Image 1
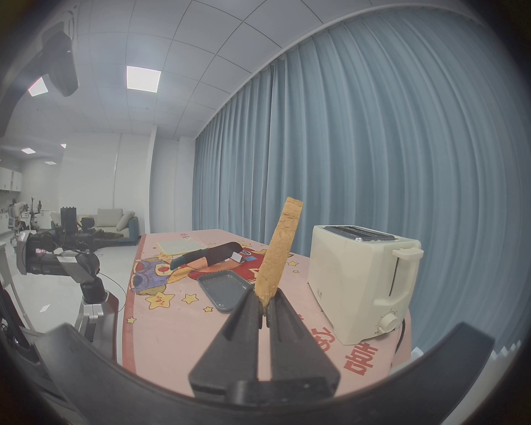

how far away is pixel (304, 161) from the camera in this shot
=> 111 centimetres
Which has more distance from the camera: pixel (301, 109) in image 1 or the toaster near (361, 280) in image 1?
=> Pixel (301, 109) in image 1
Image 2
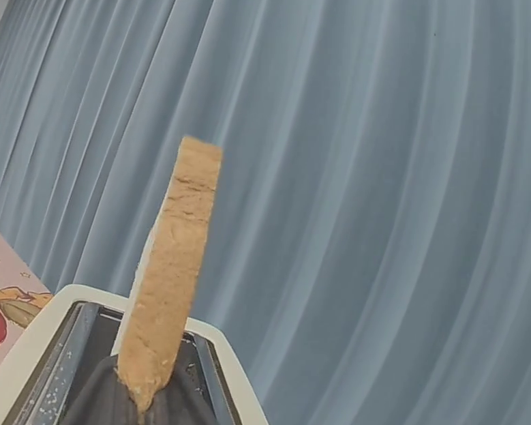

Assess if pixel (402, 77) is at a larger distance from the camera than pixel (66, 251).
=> No
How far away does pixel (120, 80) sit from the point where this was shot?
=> 131 centimetres
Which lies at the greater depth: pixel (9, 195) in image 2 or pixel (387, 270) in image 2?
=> Pixel (9, 195) in image 2
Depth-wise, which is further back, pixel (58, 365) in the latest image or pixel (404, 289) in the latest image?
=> Pixel (404, 289) in the latest image
